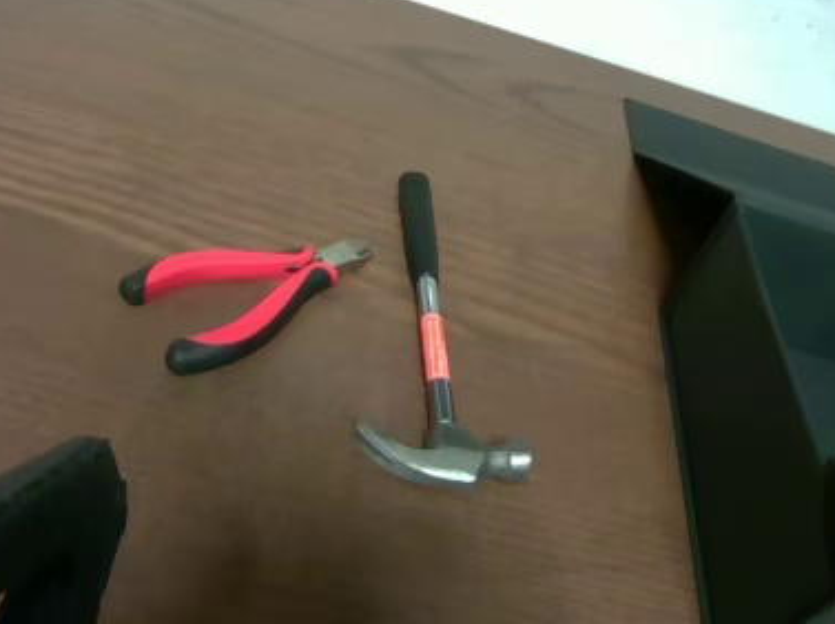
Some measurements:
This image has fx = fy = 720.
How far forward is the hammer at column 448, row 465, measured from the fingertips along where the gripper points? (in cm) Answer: 12.8 cm
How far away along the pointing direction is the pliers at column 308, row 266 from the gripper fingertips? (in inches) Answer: 8.1 in
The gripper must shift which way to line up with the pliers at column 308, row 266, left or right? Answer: Left
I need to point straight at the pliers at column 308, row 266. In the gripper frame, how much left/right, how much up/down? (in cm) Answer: Left 7.2 cm / down 8.2 cm
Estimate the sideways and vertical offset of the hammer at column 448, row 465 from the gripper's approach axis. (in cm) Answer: Left 0.9 cm / down 12.3 cm
